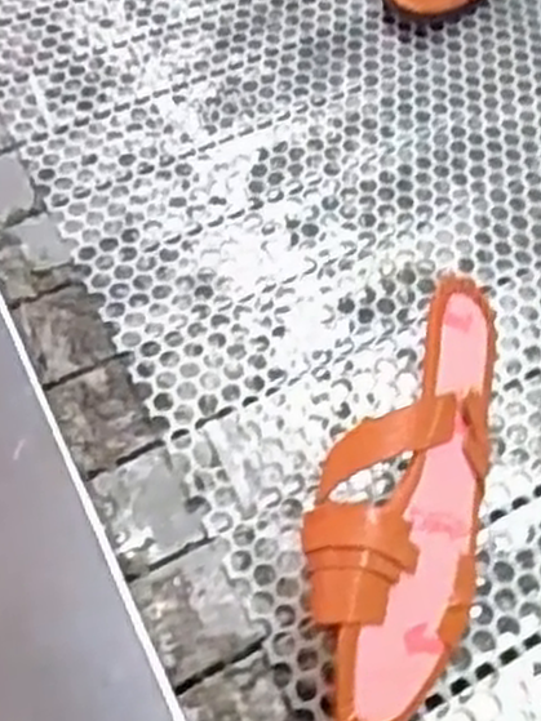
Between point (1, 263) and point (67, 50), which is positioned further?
point (67, 50)

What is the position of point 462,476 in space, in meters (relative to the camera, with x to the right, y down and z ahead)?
(0.102, 0.061, 0.520)

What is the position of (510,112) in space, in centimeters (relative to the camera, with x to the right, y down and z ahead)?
(17.7, -18.2, 70.1)

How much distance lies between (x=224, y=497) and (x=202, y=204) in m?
0.212

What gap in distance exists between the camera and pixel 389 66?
73.2 centimetres

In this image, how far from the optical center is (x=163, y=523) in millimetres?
574

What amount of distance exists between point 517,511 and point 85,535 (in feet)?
0.776

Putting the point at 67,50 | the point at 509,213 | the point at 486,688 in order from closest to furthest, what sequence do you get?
the point at 486,688 < the point at 509,213 < the point at 67,50

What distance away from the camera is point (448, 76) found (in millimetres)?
723

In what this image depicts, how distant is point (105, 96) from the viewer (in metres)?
0.735

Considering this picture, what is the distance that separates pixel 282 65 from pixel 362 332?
0.246 meters

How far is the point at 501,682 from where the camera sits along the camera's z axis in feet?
1.681

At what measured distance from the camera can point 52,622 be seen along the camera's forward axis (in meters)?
0.531

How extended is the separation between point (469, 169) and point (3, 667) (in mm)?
426

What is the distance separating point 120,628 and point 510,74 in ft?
1.568

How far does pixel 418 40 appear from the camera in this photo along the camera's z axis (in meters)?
0.742

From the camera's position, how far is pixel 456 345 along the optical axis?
531 millimetres

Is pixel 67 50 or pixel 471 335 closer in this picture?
pixel 471 335

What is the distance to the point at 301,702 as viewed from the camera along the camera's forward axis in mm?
516

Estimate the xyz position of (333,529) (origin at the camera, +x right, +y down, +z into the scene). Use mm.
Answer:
(31, 80, 479)

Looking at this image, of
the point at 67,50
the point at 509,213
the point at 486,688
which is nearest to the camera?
the point at 486,688

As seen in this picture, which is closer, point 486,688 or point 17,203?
point 486,688

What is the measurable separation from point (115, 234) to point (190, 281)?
0.066m
